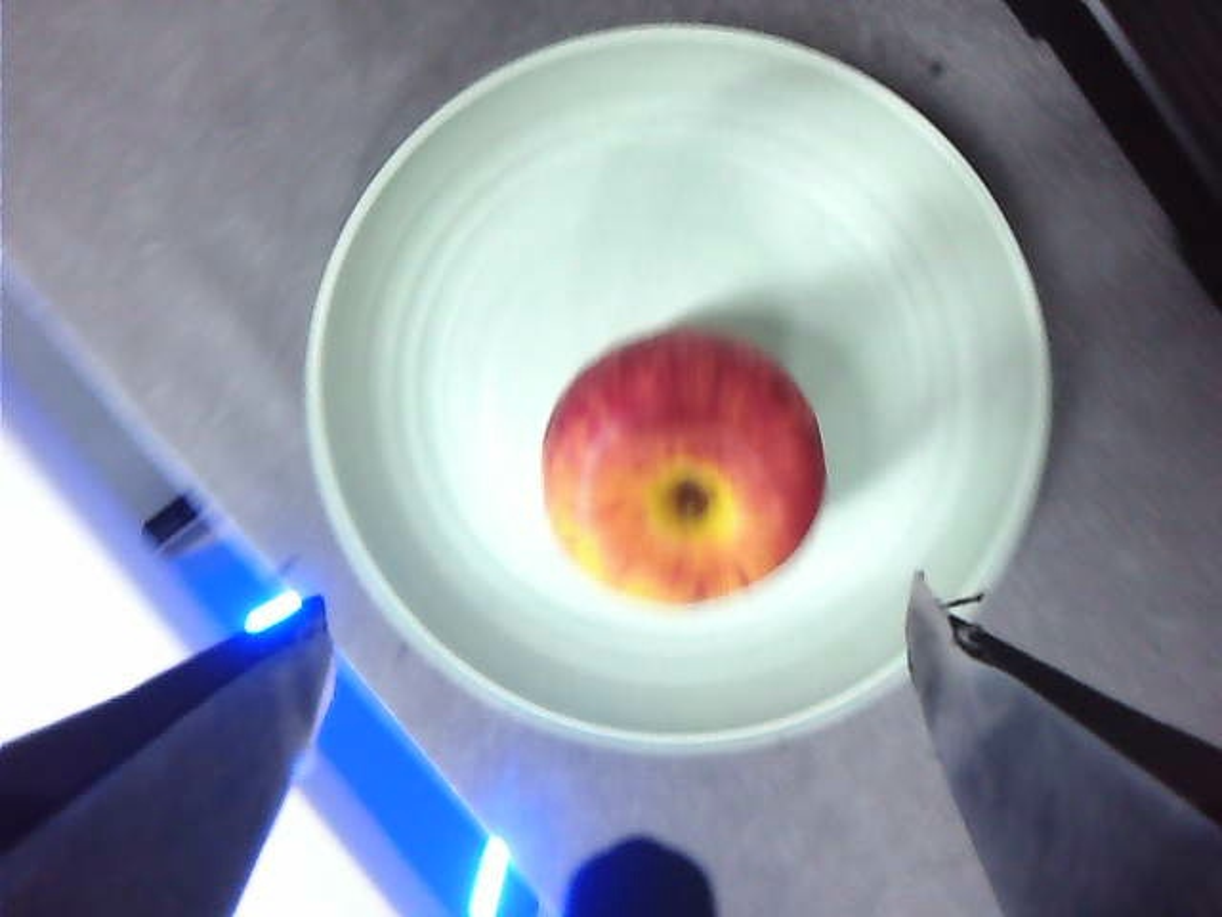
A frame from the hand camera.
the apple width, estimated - 6.6 centimetres.
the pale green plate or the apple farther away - The pale green plate.
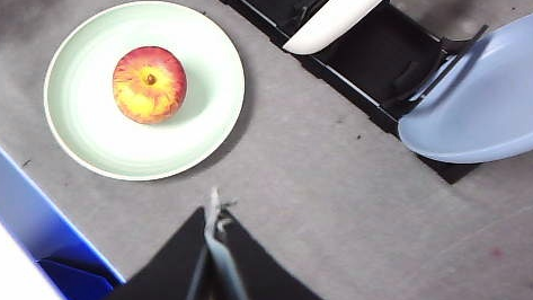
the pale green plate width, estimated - 19.8 centimetres.
